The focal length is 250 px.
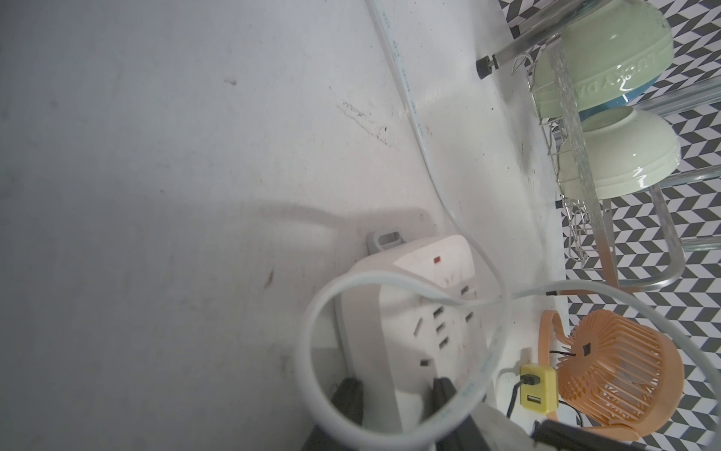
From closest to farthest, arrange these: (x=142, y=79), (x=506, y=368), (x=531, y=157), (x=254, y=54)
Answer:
1. (x=142, y=79)
2. (x=254, y=54)
3. (x=506, y=368)
4. (x=531, y=157)

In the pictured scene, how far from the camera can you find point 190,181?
0.07 meters

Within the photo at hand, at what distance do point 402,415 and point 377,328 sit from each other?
0.089 feet

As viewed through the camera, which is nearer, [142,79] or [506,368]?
[142,79]

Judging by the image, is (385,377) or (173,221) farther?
(385,377)

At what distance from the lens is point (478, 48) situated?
27.7 cm

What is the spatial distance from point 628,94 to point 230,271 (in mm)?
359

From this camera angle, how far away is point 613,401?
0.949 feet

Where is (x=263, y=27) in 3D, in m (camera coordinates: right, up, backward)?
(-0.038, 0.068, -0.089)

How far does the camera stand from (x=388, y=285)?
9.1 cm

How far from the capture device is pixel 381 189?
0.422ft

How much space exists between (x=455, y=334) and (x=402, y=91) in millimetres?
129

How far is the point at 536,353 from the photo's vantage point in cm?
34.0

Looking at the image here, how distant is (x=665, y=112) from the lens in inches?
20.96

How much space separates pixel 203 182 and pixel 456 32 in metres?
0.26

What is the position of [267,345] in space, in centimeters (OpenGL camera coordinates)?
(-3.4, -3.4, -8.3)

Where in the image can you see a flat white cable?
(410, 106)

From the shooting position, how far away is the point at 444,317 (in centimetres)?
10.6
